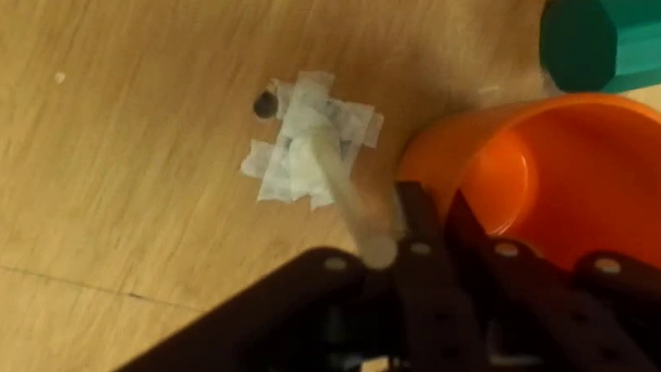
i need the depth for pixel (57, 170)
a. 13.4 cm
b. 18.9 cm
b. 18.9 cm
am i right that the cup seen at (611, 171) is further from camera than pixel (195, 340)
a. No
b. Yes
b. Yes
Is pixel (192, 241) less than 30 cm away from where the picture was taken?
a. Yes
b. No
a. Yes
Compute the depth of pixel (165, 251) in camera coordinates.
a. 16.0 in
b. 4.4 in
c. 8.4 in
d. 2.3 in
c. 8.4 in
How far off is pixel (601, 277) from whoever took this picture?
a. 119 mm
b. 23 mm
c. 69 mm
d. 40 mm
a. 119 mm
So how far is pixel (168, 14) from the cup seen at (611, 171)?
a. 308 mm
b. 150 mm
b. 150 mm
